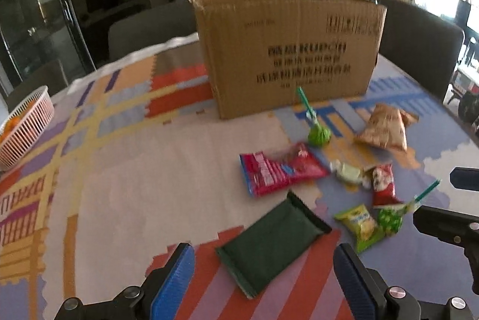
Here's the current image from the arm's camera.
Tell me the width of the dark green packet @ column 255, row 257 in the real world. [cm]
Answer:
4.7 centimetres
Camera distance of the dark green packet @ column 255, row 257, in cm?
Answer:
18.2 centimetres
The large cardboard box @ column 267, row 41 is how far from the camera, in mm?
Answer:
214 millimetres
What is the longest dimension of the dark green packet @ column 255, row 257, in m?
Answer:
0.086 metres
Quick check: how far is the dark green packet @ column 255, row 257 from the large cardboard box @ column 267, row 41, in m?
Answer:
0.216 metres
